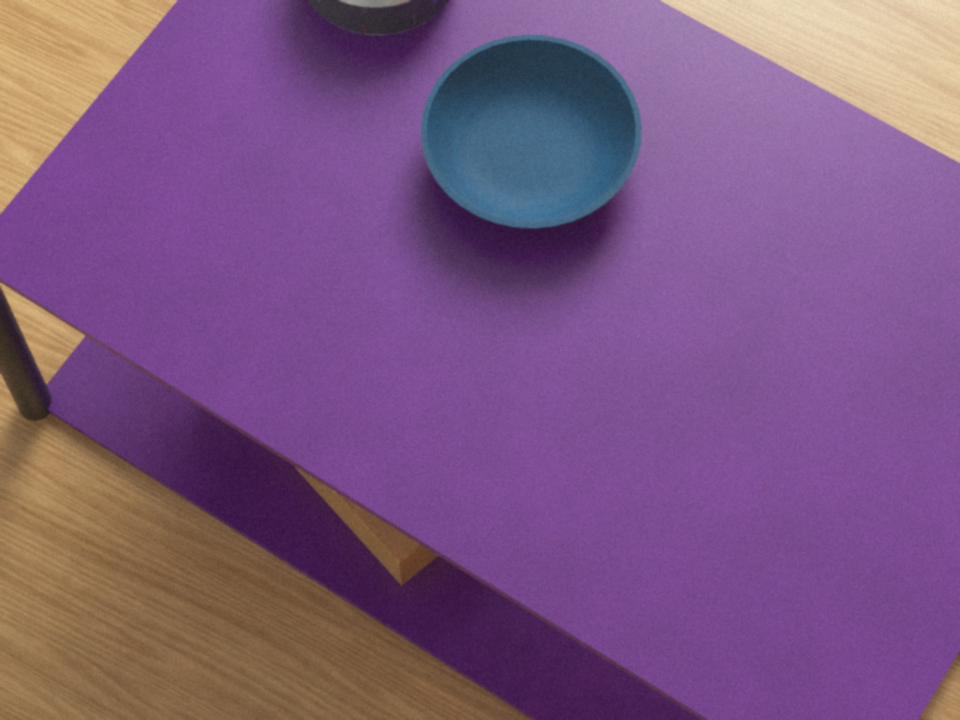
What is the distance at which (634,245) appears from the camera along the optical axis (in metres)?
1.16

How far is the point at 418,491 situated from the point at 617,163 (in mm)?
195

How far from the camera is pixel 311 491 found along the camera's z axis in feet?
4.28

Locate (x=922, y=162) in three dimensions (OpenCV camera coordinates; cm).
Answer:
(22.2, -9.9, 117.5)

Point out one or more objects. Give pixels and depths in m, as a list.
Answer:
- bowl (531, 131): 1.180 m

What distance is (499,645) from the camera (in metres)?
1.26

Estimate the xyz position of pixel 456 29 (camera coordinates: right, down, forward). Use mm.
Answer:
(-12, -171, 1210)

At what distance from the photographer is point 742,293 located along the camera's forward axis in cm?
114.7

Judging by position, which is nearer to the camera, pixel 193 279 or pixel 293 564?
pixel 193 279

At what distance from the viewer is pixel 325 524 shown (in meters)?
1.29

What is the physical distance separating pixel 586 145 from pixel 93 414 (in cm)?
33.9

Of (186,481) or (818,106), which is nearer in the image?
(818,106)

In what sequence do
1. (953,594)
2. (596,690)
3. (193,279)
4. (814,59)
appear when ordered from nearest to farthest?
(953,594)
(193,279)
(596,690)
(814,59)

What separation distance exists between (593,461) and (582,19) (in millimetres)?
246

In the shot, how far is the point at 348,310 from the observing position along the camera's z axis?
1.15 m

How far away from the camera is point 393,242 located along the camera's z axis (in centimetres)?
116.1

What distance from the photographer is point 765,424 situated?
1.12 meters

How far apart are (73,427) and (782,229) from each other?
427mm
